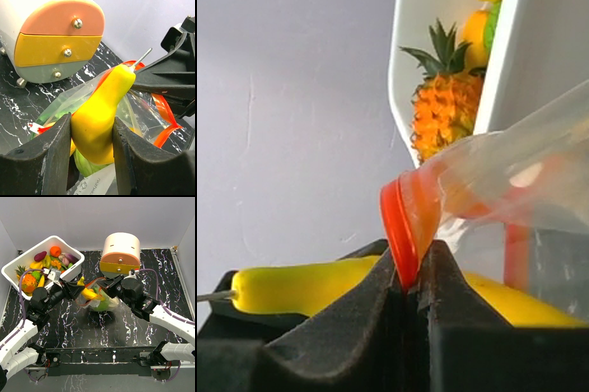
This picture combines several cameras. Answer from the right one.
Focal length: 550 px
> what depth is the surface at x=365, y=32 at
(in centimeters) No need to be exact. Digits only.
76
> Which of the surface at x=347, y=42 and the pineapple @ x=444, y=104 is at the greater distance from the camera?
surface at x=347, y=42
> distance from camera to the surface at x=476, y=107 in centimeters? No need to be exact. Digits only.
54
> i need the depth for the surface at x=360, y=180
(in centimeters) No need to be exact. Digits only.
75
